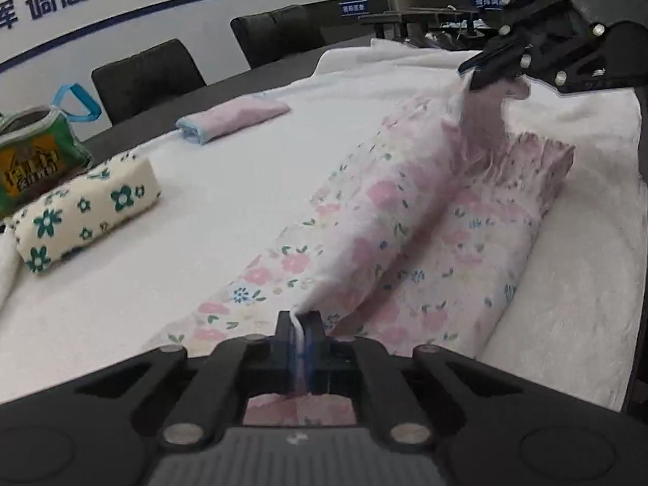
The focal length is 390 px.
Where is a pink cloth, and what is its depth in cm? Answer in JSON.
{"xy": [236, 114], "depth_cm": 59.7}
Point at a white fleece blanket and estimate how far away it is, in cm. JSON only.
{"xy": [2, 342], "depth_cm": 26.2}
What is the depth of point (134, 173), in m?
0.390
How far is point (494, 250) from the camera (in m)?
0.216
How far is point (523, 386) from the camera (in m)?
0.069
